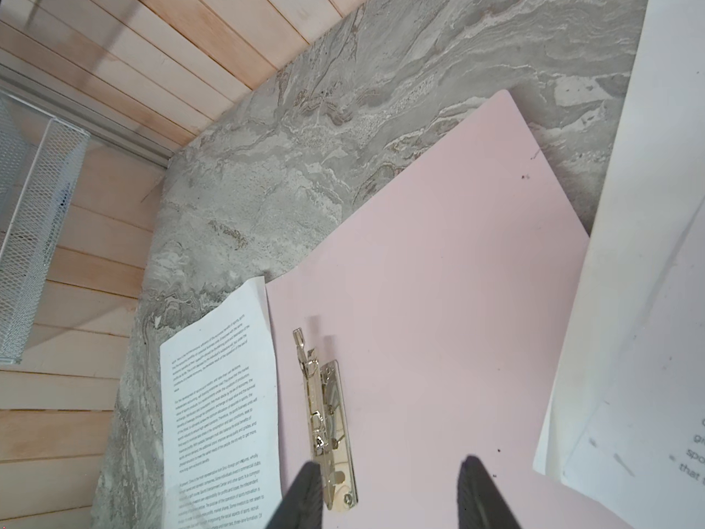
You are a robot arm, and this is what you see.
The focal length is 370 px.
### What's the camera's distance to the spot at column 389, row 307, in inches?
The depth is 10.9 in.

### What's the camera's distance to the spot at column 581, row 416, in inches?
The depth is 6.9 in.

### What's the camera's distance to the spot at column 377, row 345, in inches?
The depth is 10.8 in.

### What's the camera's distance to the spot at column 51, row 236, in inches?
The depth is 22.2 in.

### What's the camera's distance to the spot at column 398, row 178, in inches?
The depth is 12.2 in.

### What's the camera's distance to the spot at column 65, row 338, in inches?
The depth is 25.4 in.

